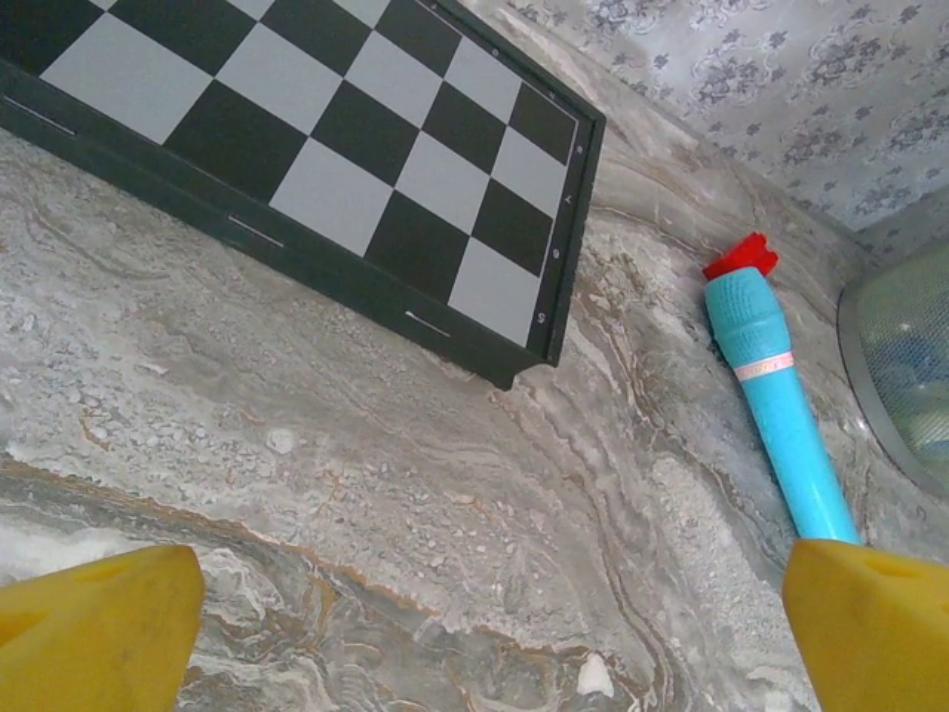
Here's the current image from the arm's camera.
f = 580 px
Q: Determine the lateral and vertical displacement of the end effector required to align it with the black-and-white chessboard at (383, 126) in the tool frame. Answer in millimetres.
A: To center the black-and-white chessboard at (383, 126) on the tool axis, the gripper moves 48 mm left and 53 mm up.
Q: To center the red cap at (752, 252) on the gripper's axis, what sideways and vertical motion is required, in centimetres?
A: The in-plane displacement from the gripper axis to the red cap at (752, 252) amounts to 19.6 cm right and 4.4 cm down.
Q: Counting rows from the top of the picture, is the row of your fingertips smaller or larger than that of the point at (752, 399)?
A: The row number is larger for the fingertips.
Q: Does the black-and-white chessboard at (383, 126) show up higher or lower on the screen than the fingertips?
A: The black-and-white chessboard at (383, 126) is higher in the picture.
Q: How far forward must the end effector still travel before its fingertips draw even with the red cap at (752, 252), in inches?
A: The remaining forward travel before the fingers are even with the red cap at (752, 252) is 14.0 in.
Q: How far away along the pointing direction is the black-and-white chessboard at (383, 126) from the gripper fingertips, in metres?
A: In the pointing direction, the distance still to close between the jaws and the black-and-white chessboard at (383, 126) is 0.208 m.
